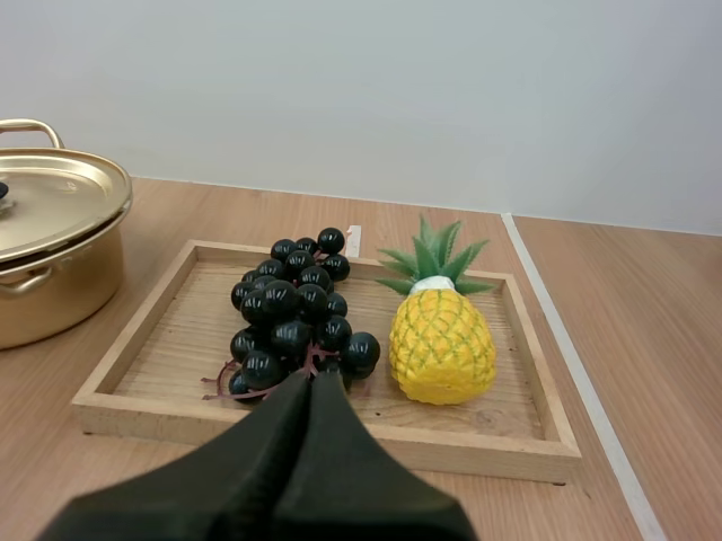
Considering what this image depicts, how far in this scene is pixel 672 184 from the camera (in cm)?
45.8

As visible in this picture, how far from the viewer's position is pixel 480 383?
0.232 metres

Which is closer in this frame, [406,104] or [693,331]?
[693,331]

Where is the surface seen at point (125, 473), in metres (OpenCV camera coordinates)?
(-0.120, 0.101, 0.219)

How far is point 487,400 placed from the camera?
0.874 feet

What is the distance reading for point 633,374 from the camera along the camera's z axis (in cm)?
30.5

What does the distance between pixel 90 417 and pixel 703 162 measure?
0.568 m

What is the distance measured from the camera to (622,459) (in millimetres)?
250

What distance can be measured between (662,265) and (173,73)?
20.13 inches

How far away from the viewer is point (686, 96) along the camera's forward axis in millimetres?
409

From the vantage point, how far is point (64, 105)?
0.440 metres

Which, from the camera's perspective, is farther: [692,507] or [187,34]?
[187,34]

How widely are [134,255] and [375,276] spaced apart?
0.203 meters

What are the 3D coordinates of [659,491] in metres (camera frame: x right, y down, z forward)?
(0.160, 0.118, 0.235)

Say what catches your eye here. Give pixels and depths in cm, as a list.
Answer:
- wooden tray [486, 448]: 22.2 cm

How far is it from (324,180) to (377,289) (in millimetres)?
181

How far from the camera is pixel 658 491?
235 mm

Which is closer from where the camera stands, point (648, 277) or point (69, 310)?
point (69, 310)
